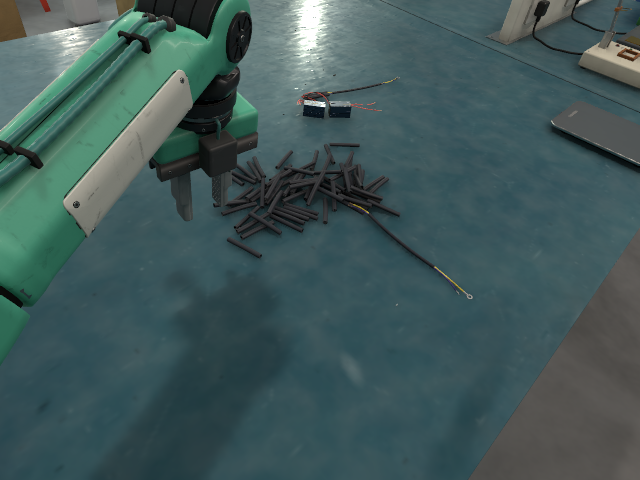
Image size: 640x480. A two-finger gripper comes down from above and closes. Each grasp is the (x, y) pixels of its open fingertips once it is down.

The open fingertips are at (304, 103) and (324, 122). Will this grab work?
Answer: Yes

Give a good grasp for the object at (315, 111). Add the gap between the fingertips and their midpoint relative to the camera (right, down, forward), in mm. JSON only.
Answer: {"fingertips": [[294, 116], [329, 106]], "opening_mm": 87, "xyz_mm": [-15, -258, 919]}

